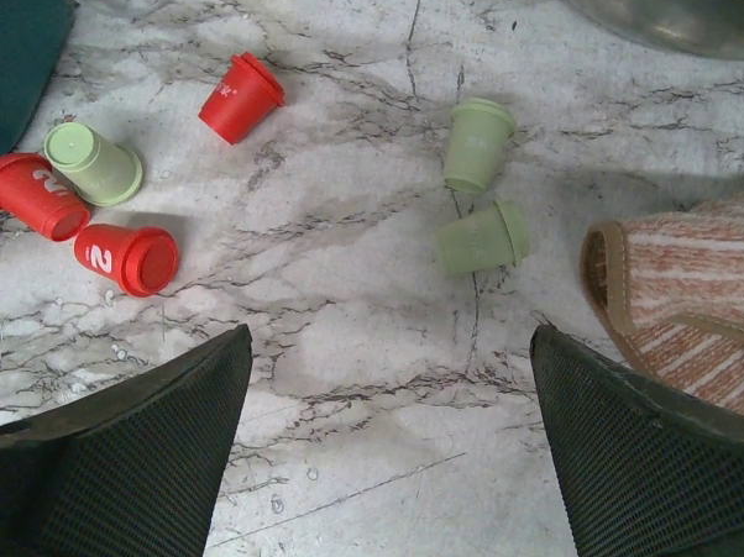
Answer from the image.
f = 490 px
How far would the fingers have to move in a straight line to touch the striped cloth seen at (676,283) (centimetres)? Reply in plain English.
The striped cloth lies roughly 13cm from the fingertips.
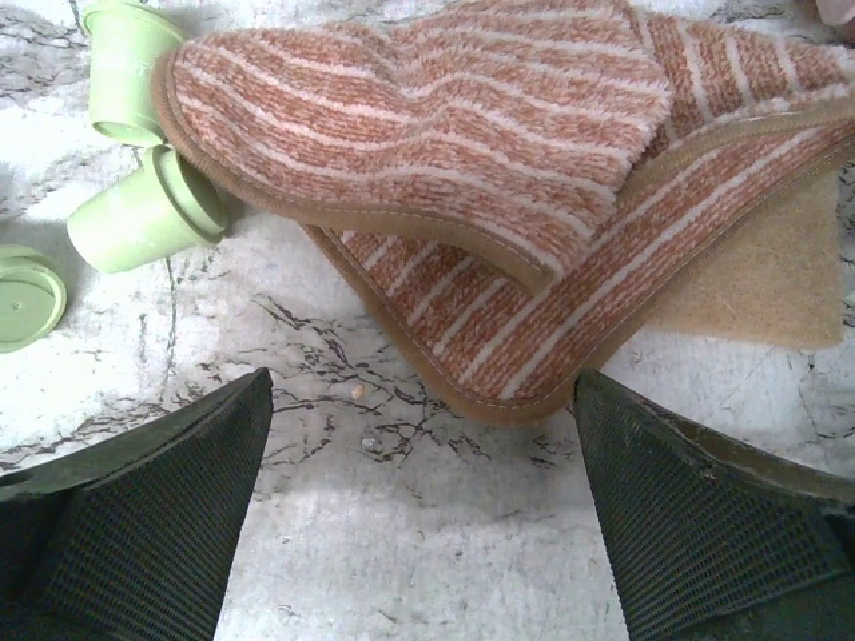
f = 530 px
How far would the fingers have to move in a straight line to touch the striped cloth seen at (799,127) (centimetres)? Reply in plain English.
The striped cloth seen at (799,127) lies roughly 13cm from the fingertips.
